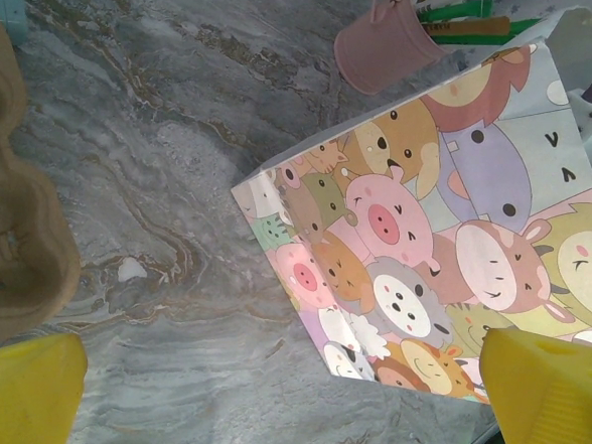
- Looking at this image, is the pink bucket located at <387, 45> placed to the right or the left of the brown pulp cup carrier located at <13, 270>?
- right
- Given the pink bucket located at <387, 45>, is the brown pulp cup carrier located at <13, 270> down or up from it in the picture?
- down
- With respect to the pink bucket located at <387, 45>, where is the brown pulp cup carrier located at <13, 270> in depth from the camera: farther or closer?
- closer
